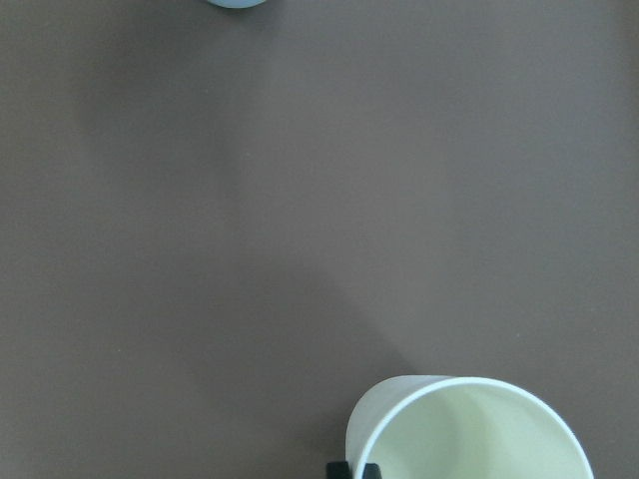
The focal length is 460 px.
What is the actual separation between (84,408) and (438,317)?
180mm

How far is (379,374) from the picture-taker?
0.771ft

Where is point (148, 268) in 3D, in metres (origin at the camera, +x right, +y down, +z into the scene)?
(-0.083, 0.013, 0.225)

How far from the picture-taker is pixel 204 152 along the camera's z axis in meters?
0.225

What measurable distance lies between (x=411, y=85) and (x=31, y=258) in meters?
0.203

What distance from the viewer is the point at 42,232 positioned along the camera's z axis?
22.2 cm

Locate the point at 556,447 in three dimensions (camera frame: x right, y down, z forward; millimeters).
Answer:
(97, 85, 190)

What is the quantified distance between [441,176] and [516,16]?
89mm

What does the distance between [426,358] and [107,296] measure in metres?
0.161

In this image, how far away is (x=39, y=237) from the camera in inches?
8.72

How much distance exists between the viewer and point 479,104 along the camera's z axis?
233 mm

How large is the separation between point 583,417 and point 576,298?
6.3 cm

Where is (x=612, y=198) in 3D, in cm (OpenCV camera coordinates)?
(15.1, -2.3, 23.9)

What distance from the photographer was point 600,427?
242 mm

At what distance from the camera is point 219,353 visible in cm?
22.9

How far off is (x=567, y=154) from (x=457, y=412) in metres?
0.141

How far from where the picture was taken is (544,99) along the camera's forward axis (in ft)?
0.772

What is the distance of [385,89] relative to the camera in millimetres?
230
